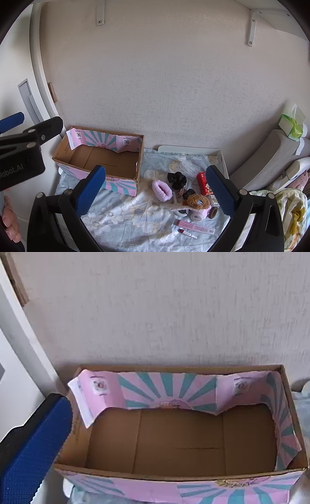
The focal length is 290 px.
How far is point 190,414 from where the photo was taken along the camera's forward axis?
53.0 cm

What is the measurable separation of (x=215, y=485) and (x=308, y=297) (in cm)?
28.7

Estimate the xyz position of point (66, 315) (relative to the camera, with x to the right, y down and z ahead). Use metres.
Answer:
(-0.134, -0.088, 0.413)

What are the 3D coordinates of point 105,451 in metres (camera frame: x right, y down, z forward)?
(-0.090, 0.133, 0.505)

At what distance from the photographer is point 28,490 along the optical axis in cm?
8.0

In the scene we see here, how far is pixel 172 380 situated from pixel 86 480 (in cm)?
21.2

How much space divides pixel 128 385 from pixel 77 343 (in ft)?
0.368

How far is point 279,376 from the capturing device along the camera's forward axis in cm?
43.9

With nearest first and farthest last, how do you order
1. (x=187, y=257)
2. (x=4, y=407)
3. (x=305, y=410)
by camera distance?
1. (x=187, y=257)
2. (x=4, y=407)
3. (x=305, y=410)

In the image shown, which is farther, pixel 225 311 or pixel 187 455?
pixel 187 455

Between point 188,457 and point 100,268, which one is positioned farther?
point 188,457

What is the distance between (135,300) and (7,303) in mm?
186

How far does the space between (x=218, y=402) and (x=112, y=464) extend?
0.214m

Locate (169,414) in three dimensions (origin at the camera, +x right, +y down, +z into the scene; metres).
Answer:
(0.026, 0.067, 0.535)

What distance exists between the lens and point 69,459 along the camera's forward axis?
451 mm

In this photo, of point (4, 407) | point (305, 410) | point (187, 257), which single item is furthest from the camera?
point (305, 410)

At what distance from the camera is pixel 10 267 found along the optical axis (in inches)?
13.86

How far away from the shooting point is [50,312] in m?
0.413

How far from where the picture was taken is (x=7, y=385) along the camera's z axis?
41.7 cm

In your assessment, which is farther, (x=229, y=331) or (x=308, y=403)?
(x=308, y=403)

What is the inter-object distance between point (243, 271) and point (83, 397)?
32.6cm

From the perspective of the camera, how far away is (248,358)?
1.482 feet

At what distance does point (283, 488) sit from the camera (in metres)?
0.371
